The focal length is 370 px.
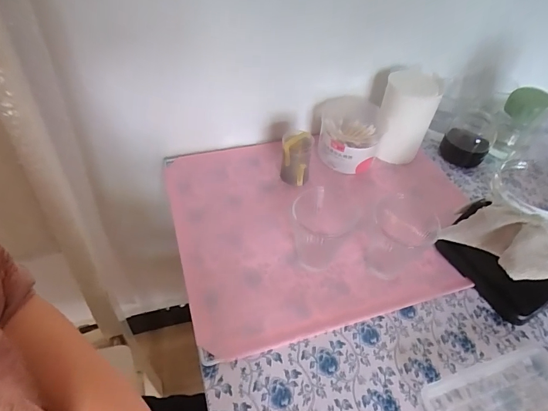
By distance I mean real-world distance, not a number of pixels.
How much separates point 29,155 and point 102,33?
156mm

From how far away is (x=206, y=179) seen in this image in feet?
1.799

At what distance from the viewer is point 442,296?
1.501ft

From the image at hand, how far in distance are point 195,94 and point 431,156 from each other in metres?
0.445

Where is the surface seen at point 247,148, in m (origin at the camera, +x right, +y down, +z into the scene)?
(-0.043, -0.095, 0.607)

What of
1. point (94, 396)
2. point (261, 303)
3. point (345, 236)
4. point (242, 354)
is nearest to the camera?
point (94, 396)

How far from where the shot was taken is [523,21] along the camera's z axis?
633 mm

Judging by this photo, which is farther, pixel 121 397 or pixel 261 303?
pixel 261 303

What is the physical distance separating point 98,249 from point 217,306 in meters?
0.188

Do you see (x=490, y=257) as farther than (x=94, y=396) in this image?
Yes

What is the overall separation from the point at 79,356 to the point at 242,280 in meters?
0.203

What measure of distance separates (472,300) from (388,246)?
0.119 m

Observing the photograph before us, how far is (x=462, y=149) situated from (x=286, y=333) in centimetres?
45.1

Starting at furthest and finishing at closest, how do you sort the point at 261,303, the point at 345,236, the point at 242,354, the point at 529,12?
the point at 529,12, the point at 345,236, the point at 261,303, the point at 242,354

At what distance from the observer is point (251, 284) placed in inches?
17.46

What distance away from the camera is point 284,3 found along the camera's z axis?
301mm

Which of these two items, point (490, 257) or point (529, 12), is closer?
point (490, 257)

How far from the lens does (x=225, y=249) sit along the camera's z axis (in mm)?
474

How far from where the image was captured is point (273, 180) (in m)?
0.570

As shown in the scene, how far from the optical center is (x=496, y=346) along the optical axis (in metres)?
0.421

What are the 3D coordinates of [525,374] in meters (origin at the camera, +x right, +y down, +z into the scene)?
(0.273, 0.182, 0.396)

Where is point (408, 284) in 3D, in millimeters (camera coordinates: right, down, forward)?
(172, 101, 467)

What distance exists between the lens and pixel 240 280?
0.445 meters
